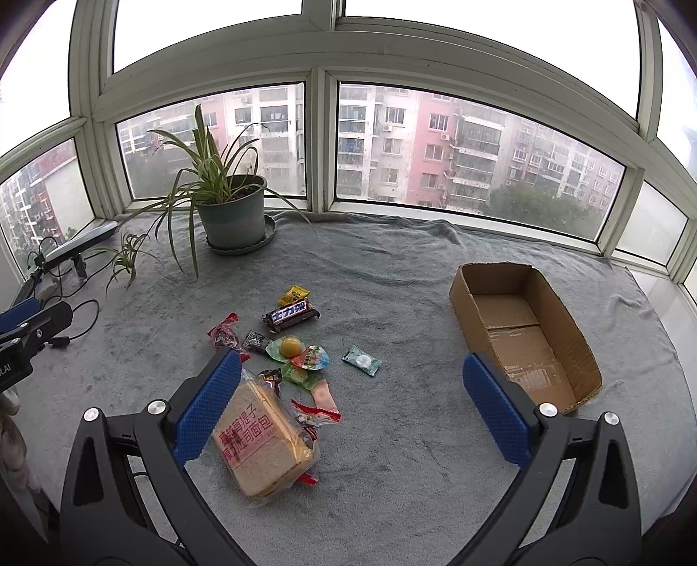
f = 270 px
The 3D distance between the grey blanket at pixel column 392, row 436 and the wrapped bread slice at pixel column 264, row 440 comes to 141 mm.
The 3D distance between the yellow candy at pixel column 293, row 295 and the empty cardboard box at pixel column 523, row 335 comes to 375 mm.
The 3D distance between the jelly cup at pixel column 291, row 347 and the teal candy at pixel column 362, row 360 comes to 92 mm.
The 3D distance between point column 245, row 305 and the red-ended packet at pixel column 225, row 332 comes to 84 mm.
